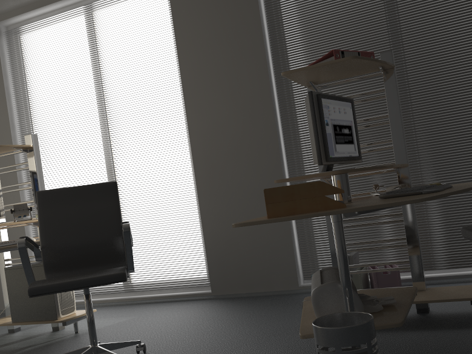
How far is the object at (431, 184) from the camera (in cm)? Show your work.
Edge pixels: (424, 185), (441, 183)
Actual size ≈ 9.8 cm
Size in the image = √((441 - 424)² + (185 - 183)²) = 17 px
Focal length ≈ 540 px
Distance from the camera = focal length × actual size / size in the image = 540 × 9.8 / 17 = 311.3 cm
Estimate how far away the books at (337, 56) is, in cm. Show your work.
Edge pixels: (309, 64), (375, 56)
Actual size ≈ 37.8 cm
Size in the image = √((375 - 309)² + (64 - 56)²) = 66 px
Distance from the camera = focal length × actual size / size in the image = 540 × 37.8 / 66 = 309.3 cm
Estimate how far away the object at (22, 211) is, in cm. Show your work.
Edge pixels: (10, 209), (32, 209)
Actual size ≈ 17.1 cm
Size in the image = 32 - 10 = 22 px
Distance from the camera = focal length × actual size / size in the image = 540 × 17.1 / 22 = 419.7 cm
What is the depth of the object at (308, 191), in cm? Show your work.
Edge pixels: (264, 198), (341, 189)
Actual size ≈ 31.5 cm
Size in the image = √((341 - 264)² + (198 - 189)²) = 78 px
Distance from the camera = focal length × actual size / size in the image = 540 × 31.5 / 78 = 218.1 cm
